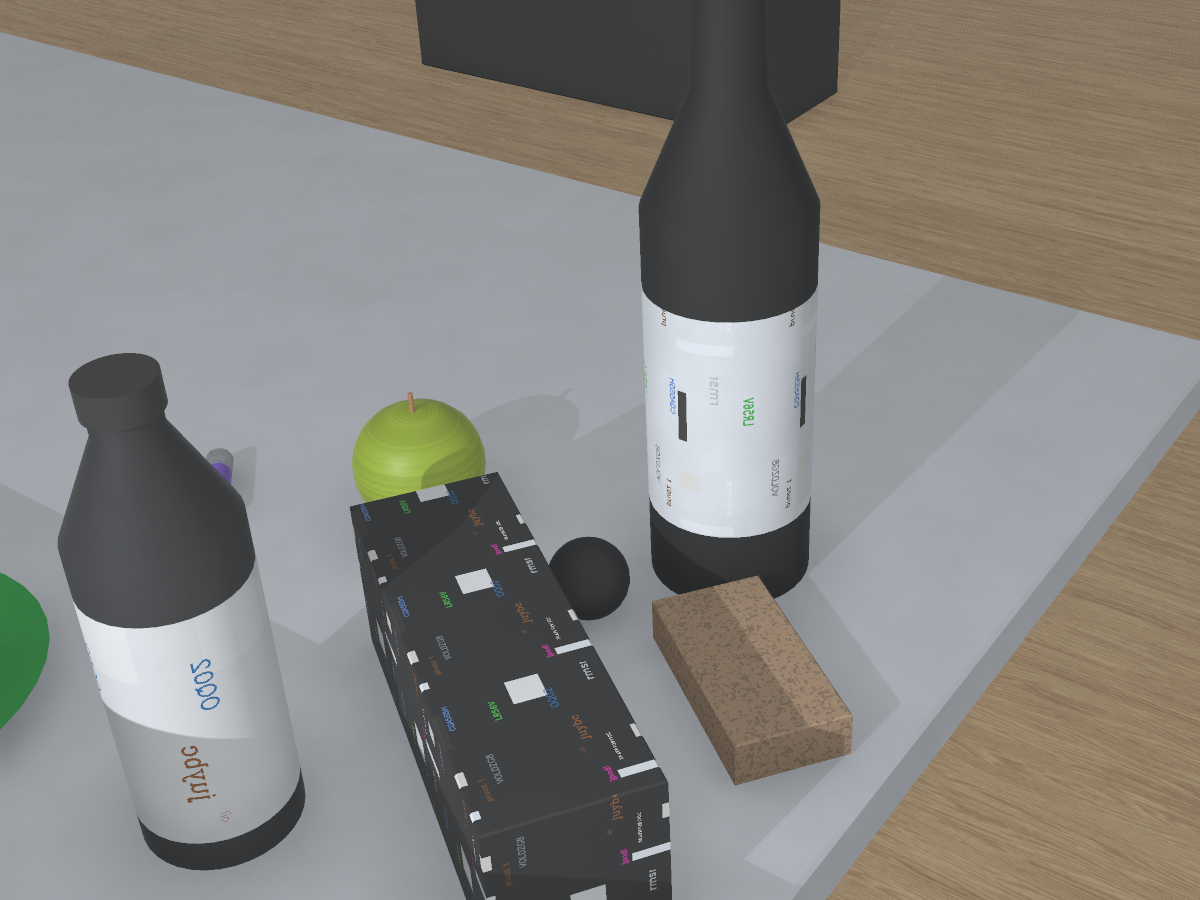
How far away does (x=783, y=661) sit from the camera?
0.655 m

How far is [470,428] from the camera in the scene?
30.35 inches

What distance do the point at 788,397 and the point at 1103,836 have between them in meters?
1.004

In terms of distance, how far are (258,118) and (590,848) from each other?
89.6 cm

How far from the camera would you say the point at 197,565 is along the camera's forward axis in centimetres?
53.2

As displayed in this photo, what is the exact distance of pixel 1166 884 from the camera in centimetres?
144.7

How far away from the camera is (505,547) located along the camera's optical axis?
0.641 meters

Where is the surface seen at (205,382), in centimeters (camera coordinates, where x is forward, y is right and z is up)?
(92.0, -23.3, 4.0)

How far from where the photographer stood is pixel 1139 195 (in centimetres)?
270.1

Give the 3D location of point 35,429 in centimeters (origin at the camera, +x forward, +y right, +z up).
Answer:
(88.4, -32.1, 1.2)

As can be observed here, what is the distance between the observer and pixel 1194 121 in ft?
9.726

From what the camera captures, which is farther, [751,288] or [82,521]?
[751,288]

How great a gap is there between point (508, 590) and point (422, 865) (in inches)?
4.36

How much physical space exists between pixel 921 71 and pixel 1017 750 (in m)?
2.006

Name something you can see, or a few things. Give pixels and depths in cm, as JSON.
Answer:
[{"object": "ball", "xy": [591, 576], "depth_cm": 69.5}]

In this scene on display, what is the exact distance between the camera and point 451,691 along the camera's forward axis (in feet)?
1.868

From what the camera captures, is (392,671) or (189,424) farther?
(189,424)

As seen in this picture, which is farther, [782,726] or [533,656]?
[782,726]
